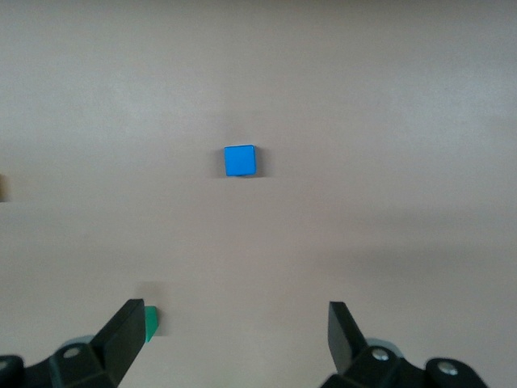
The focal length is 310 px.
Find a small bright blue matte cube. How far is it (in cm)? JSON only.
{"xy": [239, 157], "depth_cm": 52.4}
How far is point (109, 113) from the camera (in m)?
0.57
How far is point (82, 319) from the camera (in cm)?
63.1
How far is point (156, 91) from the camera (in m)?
0.56
